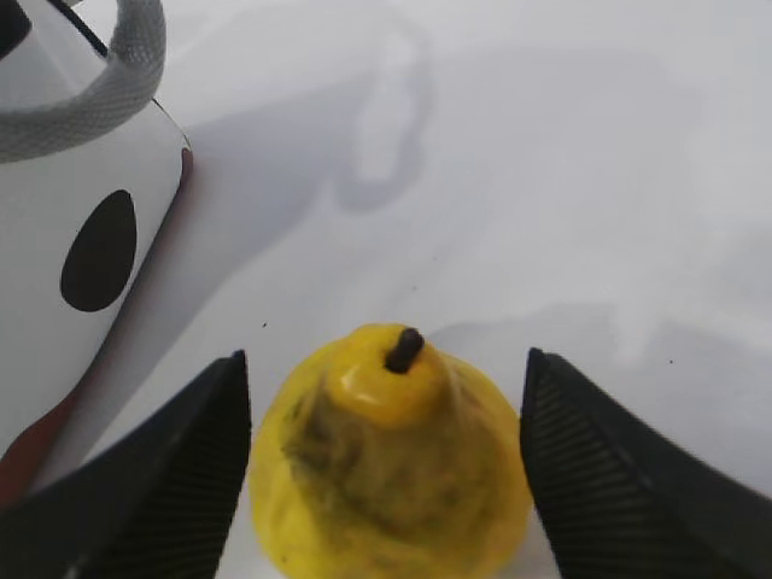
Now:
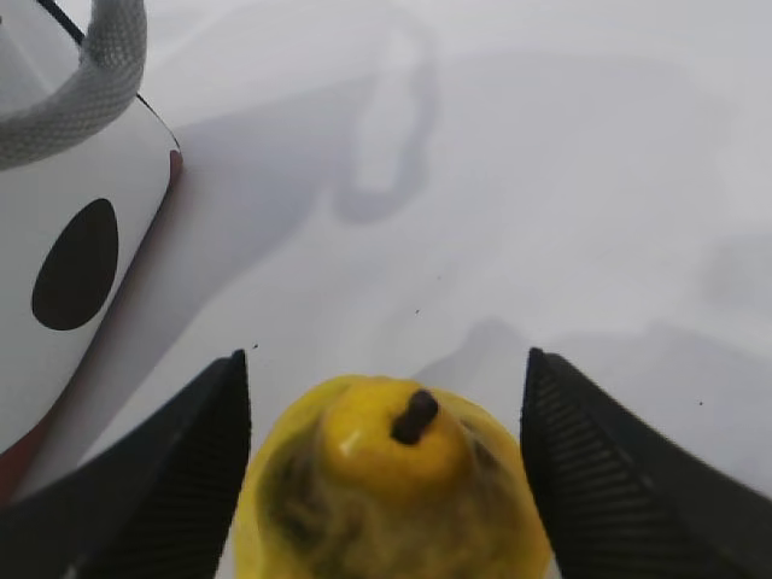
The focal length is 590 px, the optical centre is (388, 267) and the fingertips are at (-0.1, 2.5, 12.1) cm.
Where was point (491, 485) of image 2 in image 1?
[474, 416]
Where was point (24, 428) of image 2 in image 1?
[50, 405]
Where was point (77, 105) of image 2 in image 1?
[108, 97]
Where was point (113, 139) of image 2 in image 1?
[130, 136]
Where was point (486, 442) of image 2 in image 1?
[472, 387]
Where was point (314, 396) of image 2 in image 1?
[317, 355]
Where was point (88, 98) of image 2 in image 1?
[117, 91]
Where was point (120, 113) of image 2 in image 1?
[143, 104]
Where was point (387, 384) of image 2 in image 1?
[381, 326]
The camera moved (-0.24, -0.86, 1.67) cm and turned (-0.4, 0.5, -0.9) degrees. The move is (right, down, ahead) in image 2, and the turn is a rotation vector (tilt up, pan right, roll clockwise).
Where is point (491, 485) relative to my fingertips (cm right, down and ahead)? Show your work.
Same point in image 1: (474, 416)
Lens distortion: small
With the camera's turn undone = (474, 416) rotated by (0.4, -0.5, 0.9) degrees = (466, 413)
Shift in y = 413 - 485 = -72 px
Pixels from centre = 413 - 267 = 146 px
Depth = (focal length × move down - pixels from centre × move ahead) / shift = (590 × (-0.86) - 146 × 1.67) / (-72) = (-507.4 - 243.82) / (-72) = -751.22 / (-72) = 10.4 cm
Right of the camera = (x - centre x) × depth / focal length = (491 - 388) × 10.4 / 590 = 1.8 cm
Down from the camera = (y - centre y) × depth / focal length = (485 - 267) × 10.4 / 590 = 3.8 cm
From the fingertips = (right, down, depth) - fingertips = (1.8, 3.8, 10.4) - (-0.1, 2.5, 12.1) = (1.9, 1.3, -1.7) cm
Between the fingers? yes
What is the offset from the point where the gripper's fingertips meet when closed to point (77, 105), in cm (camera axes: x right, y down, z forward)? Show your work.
Same point in image 1: (108, 97)
Lens distortion: small
With the camera's turn undone = (108, 97) rotated by (0.4, -0.5, 0.9) degrees = (104, 87)
Shift in x = 104 - 77 = 27 px
Pixels from centre = 104 - 388 = -284 px
Depth = (focal length × move right - pixels from centre × move ahead) / shift = (590 × (-0.24) - (-284) × 1.67) / 27 = (-141.6 - (-474.28)) / 27 = 332.68 / 27 = 12.3 cm
Right of the camera = (x - centre x) × depth / focal length = (77 - 388) × 12.3 / 590 = -6.5 cm
Down from the camera = (y - centre y) × depth / focal length = (105 - 267) × 12.3 / 590 = -3.4 cm
From the fingertips = (right, down, depth) - fingertips = (-6.5, -3.4, 12.3) - (-0.1, 2.5, 12.1) = (-6.4, -5.9, 0.2) cm
Between the fingers? no
